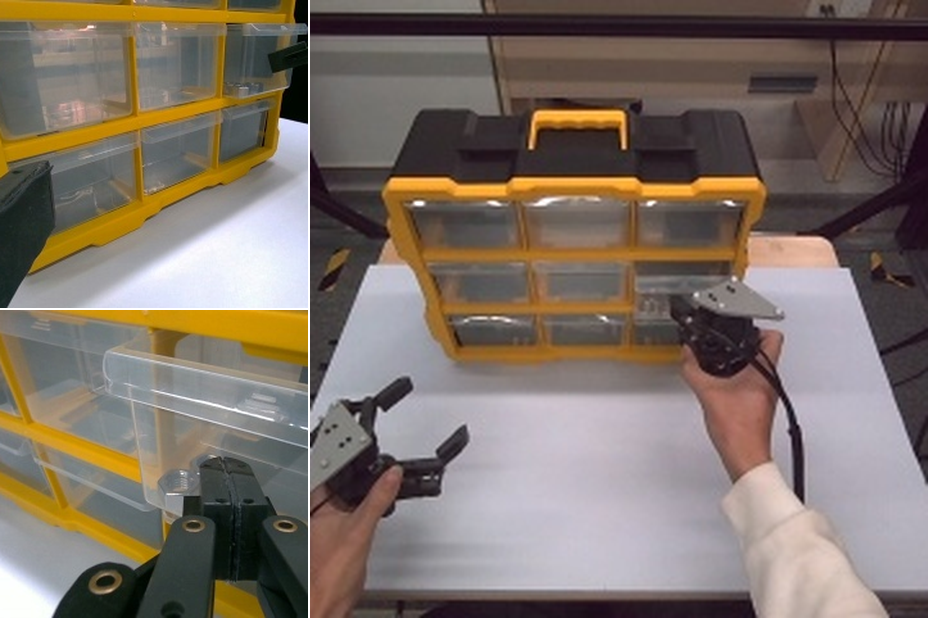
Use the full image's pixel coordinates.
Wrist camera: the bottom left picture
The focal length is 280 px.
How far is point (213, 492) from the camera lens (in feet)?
0.282

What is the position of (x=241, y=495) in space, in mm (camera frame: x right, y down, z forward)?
(27, 10, 83)

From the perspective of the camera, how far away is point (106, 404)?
172mm

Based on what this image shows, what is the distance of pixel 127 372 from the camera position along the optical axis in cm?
9.4

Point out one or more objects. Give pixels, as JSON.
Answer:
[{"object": "clear drawer", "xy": [288, 458]}]

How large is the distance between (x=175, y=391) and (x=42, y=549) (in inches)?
9.63

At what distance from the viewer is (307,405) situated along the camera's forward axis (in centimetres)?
6.6

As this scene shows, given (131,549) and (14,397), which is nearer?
(14,397)

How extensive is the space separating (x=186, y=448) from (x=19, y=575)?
21.0 centimetres

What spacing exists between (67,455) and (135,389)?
129mm

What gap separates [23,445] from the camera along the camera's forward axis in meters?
0.239

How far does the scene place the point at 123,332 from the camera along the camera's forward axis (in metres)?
0.126

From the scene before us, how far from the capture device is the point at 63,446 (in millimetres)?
209

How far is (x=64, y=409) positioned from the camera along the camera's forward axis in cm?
19.8

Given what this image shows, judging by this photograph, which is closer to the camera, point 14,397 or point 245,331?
point 245,331

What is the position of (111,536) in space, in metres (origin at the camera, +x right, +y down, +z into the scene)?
(-0.037, 0.064, 0.256)

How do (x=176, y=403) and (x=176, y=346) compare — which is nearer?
(x=176, y=403)

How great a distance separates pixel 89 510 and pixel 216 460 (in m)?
0.177
